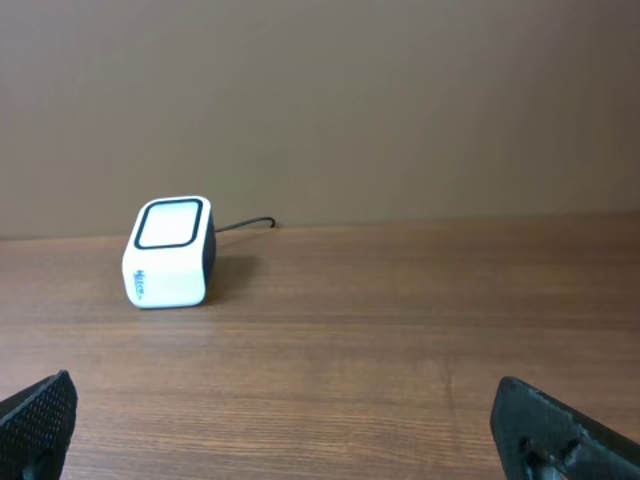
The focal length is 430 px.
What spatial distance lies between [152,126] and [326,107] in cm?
24.2

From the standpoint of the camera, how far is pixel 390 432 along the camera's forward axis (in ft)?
1.01

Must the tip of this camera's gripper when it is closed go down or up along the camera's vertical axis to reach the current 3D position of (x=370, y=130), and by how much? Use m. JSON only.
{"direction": "up", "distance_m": 0.179}

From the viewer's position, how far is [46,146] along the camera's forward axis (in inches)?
23.86

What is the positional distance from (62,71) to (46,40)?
41 millimetres

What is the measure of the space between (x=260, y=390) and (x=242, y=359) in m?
0.04

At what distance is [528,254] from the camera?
1.703 feet

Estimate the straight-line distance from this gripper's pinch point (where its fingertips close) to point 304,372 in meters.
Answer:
0.28

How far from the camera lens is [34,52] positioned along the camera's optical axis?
0.55m

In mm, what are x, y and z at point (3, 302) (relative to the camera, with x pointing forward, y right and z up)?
(498, -390, -77)

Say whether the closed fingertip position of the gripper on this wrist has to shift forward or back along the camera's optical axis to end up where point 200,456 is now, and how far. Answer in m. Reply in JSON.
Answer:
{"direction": "forward", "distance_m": 0.199}

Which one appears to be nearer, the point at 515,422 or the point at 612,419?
the point at 515,422

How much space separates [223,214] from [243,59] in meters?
0.22

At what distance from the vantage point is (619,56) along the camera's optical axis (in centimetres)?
52.0

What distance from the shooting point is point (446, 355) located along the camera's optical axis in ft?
1.23

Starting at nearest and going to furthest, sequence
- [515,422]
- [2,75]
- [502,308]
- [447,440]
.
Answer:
1. [515,422]
2. [447,440]
3. [502,308]
4. [2,75]

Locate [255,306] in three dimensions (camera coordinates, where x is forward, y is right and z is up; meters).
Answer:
(0.457, -0.070, -0.070)

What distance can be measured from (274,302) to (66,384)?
37.7 cm

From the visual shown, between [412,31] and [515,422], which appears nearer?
[515,422]

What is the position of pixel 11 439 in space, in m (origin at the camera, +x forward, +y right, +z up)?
(0.069, -0.053, -0.034)

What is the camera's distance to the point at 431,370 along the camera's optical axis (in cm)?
35.8

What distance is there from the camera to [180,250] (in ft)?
1.49

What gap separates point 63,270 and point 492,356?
535 millimetres

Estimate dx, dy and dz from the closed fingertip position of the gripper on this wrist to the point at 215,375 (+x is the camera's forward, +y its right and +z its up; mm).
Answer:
(271, -82, -82)

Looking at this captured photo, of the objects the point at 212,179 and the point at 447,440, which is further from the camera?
the point at 212,179

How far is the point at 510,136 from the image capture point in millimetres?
567

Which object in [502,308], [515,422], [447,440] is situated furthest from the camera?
[502,308]
